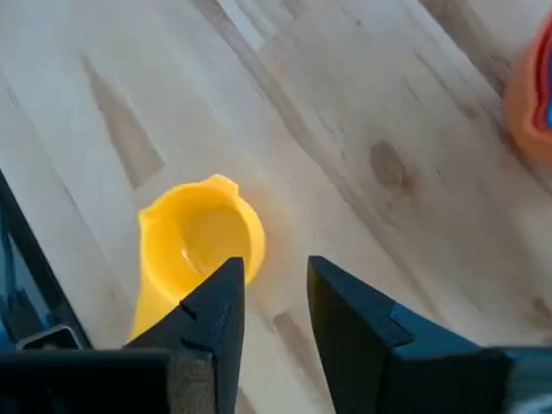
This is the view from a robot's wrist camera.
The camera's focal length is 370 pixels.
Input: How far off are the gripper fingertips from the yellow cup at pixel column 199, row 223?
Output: 5.5 inches
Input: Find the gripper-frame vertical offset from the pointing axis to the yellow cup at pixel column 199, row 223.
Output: 1.6 inches down
